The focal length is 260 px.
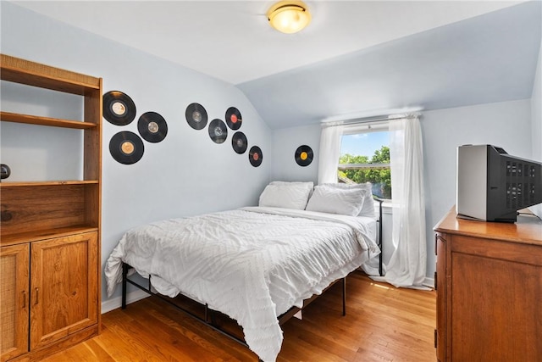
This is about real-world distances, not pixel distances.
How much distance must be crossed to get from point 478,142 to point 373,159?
110 cm

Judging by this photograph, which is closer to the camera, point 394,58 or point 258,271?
point 258,271

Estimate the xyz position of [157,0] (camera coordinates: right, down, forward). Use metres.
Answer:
(-0.77, -1.22, 1.73)

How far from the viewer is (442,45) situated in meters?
2.11

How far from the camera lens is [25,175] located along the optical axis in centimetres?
186

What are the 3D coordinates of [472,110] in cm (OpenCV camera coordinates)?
(207, -72, 263)

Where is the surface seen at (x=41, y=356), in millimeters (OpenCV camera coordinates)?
(-1496, 1145, 1675)

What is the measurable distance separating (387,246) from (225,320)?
2069 mm

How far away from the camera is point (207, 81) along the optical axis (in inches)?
123

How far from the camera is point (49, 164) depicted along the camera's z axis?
197cm

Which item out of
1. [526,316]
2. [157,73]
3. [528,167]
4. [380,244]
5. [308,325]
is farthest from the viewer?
[380,244]

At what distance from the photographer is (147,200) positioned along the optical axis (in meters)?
2.56

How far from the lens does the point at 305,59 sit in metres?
2.59

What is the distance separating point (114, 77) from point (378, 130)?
2987 mm

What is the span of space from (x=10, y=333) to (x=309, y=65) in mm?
3163

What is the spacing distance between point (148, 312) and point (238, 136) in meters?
2.28

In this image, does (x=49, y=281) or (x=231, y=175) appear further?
(x=231, y=175)

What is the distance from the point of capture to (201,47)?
240 cm

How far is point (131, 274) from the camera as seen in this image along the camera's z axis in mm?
2357

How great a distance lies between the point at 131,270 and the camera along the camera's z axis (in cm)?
235

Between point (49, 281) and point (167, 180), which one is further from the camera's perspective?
point (167, 180)

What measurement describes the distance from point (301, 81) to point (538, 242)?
2605 millimetres

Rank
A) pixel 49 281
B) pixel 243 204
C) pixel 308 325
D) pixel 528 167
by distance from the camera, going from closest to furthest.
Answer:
pixel 528 167, pixel 49 281, pixel 308 325, pixel 243 204
